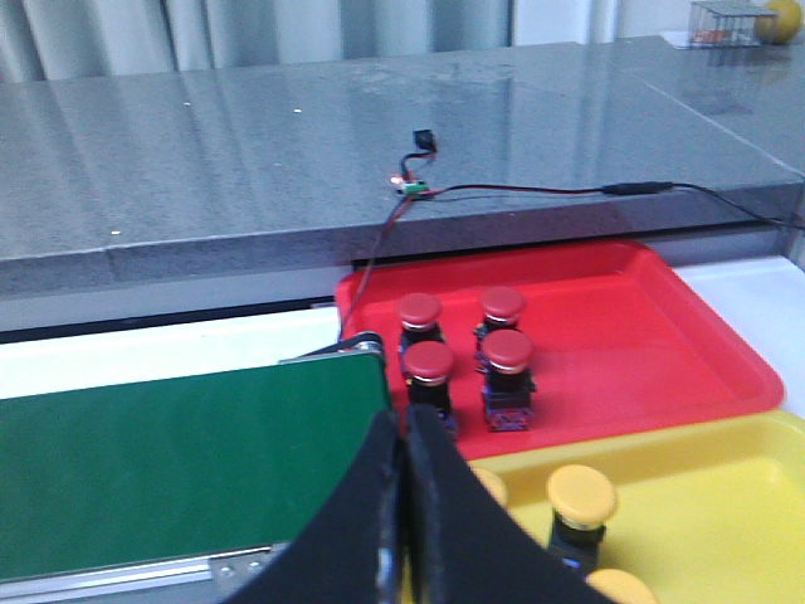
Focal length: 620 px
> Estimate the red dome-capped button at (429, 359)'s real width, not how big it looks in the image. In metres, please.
About 0.035 metres, judging by the image.
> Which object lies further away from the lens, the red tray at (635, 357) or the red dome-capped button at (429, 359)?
The red tray is farther.
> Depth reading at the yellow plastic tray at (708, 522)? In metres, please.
Its depth is about 0.412 metres.
